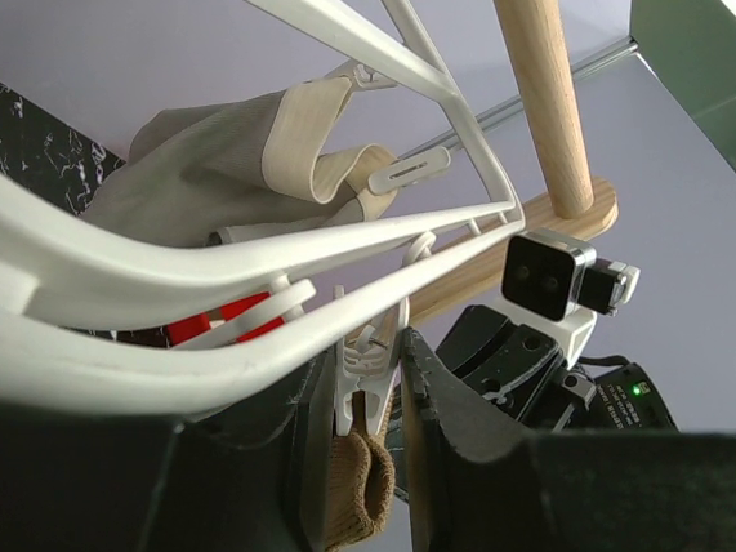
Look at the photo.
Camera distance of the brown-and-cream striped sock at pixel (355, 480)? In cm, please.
about 16.7 cm
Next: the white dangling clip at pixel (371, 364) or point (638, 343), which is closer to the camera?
the white dangling clip at pixel (371, 364)
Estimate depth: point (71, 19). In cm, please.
about 65.2 cm
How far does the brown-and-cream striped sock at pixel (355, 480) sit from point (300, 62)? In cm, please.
about 77.7 cm
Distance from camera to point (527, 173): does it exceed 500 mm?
yes
